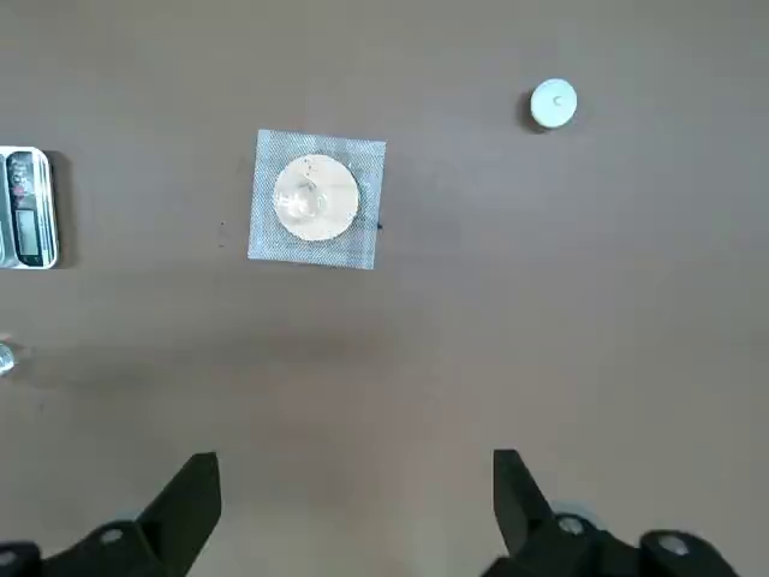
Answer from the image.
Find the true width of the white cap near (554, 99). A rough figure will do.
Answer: 0.05 m
